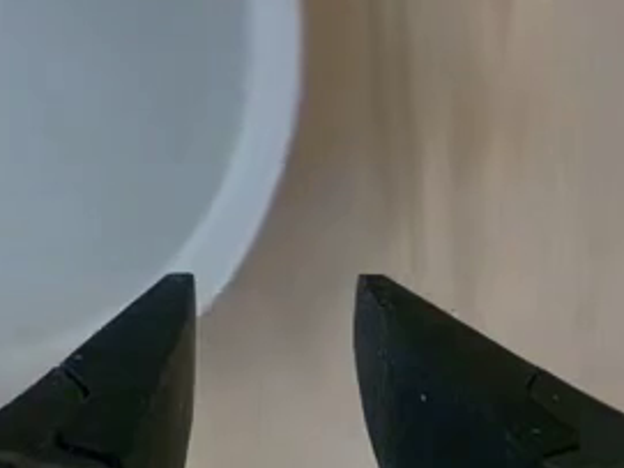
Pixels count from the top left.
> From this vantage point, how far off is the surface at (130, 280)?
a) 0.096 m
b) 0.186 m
b
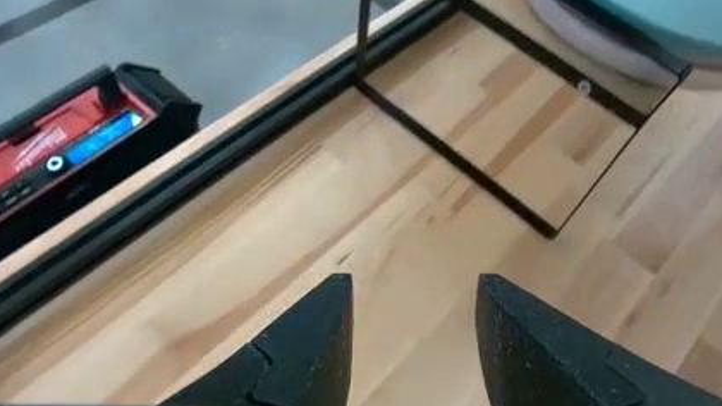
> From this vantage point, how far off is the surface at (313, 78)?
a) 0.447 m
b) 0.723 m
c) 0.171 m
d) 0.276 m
a
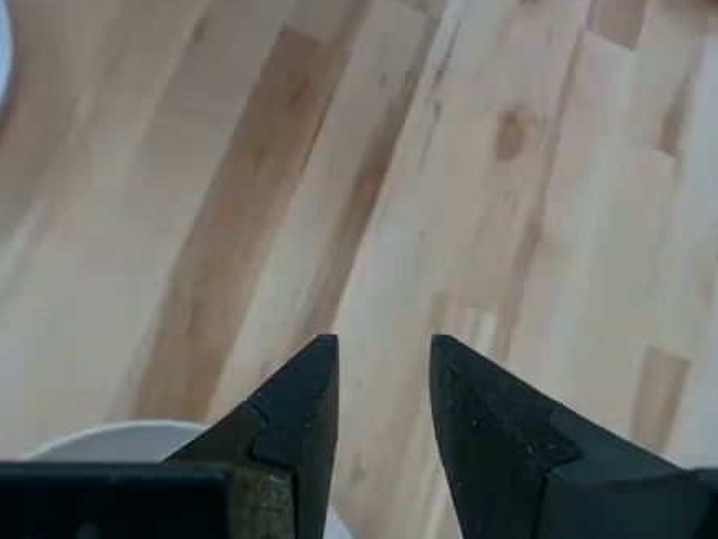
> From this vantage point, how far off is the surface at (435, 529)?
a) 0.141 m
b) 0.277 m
b
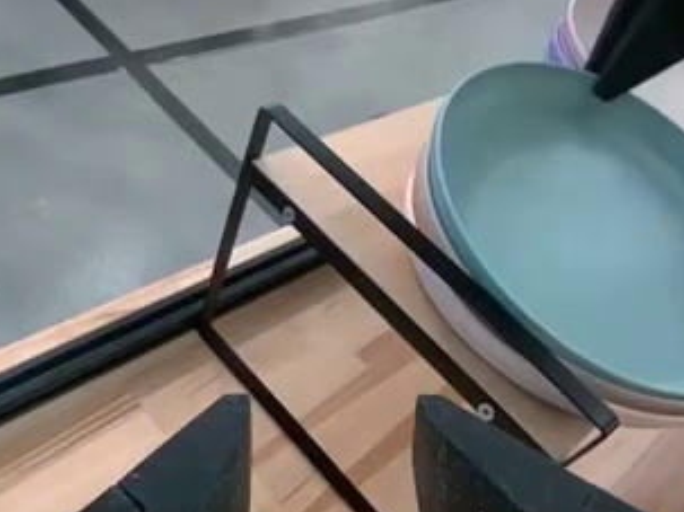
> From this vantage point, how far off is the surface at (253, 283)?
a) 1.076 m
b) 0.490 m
b
